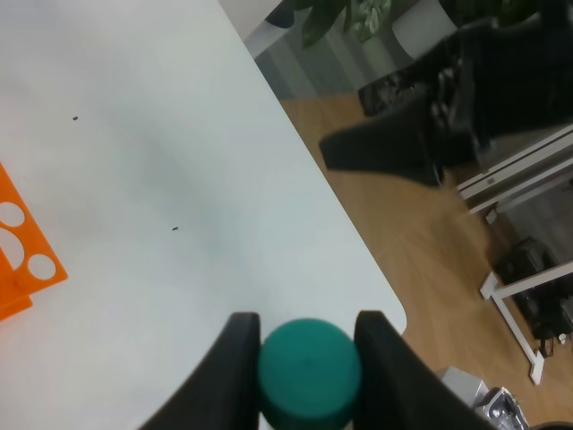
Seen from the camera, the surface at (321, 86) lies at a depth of 2.83 metres.
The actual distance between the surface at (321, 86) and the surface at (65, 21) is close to 2.41 metres.
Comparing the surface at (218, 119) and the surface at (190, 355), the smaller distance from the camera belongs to the surface at (190, 355).
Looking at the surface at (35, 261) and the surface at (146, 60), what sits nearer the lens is the surface at (35, 261).
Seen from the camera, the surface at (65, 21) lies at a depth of 0.50 metres.
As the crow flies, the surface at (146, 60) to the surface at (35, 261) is 0.31 metres.
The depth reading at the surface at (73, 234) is 0.41 metres.
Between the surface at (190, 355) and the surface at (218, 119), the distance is 0.29 metres.
